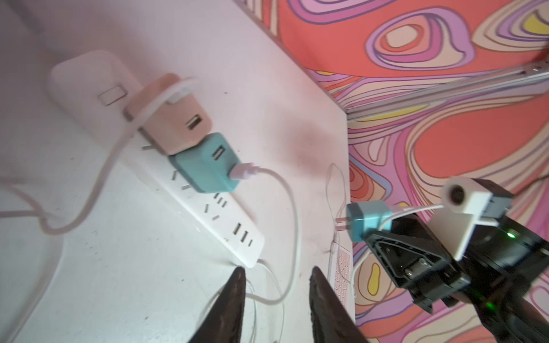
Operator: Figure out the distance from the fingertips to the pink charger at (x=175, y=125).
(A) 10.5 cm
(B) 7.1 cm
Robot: (A)
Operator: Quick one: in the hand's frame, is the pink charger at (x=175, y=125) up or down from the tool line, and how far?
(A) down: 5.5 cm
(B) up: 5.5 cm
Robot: (B)
